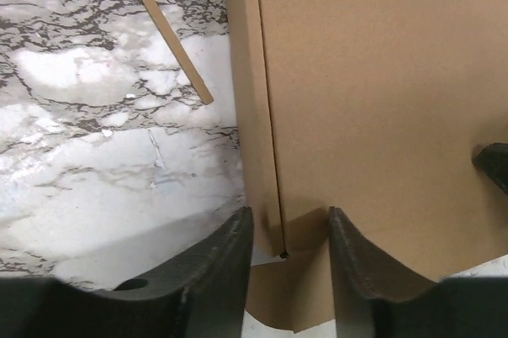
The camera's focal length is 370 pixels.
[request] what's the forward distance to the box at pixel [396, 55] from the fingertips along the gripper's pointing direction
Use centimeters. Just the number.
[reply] 6.7
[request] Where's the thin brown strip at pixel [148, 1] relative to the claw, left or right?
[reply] left
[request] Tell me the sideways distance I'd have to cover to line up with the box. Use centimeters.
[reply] 4.9 right
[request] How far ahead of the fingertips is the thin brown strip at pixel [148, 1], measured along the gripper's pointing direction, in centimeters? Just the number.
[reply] 7.0
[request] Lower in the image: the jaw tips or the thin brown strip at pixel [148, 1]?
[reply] the jaw tips
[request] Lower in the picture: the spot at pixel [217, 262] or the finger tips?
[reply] the spot at pixel [217, 262]
